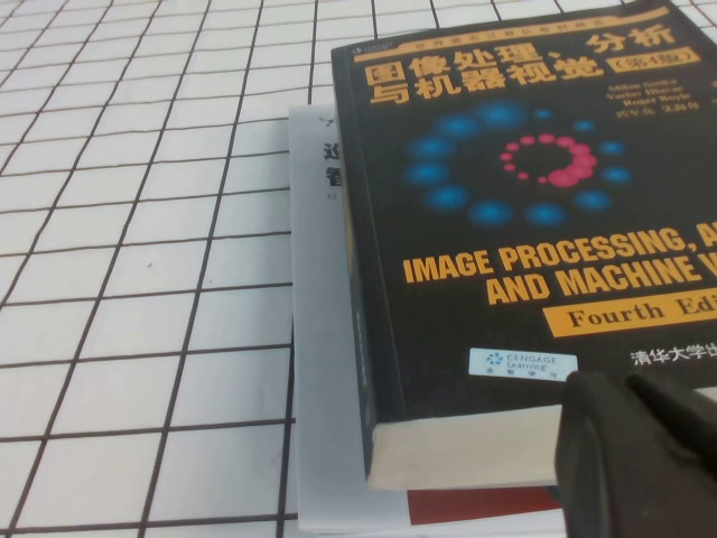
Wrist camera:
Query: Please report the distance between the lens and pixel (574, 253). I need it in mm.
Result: 231 millimeters
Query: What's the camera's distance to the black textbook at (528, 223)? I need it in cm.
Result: 24.5 centimeters
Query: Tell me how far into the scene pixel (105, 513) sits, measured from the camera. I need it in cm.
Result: 25.6 centimeters
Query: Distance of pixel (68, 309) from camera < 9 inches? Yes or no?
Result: no
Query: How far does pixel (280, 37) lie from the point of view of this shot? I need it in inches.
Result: 21.8 inches
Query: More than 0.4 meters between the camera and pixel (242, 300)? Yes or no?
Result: no
